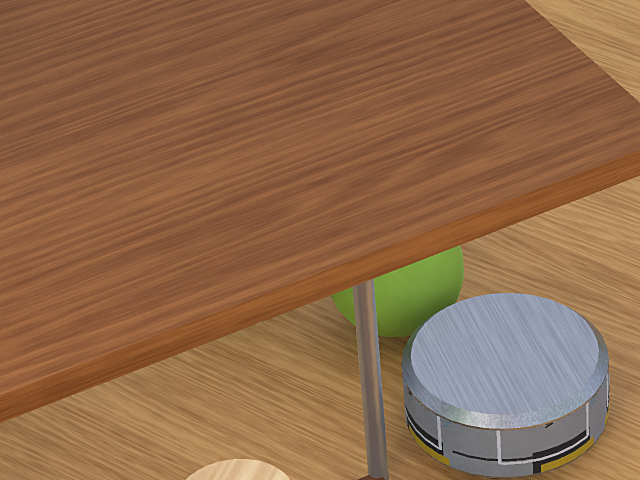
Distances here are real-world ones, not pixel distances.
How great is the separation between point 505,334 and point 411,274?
50 millimetres

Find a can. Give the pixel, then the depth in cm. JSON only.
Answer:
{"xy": [506, 385], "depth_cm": 113.7}

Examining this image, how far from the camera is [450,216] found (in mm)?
780

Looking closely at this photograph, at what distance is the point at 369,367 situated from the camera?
3.613 ft

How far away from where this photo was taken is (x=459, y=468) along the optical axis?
114.3 cm

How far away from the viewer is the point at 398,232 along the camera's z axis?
2.546 feet

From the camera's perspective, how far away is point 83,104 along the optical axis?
0.836 metres

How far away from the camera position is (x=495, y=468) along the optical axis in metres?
1.136

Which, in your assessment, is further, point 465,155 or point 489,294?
point 489,294

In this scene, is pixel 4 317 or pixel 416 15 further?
pixel 416 15

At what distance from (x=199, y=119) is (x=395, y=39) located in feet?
0.225

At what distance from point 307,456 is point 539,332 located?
10.9 cm

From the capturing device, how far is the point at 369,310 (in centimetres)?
108.4

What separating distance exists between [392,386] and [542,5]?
29.7cm

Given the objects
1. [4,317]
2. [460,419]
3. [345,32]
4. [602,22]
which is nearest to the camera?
[4,317]

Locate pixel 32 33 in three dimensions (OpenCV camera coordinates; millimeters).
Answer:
(-89, -64, 868)

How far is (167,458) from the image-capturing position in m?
1.169

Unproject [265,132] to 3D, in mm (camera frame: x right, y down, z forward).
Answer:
(-16, -31, 818)
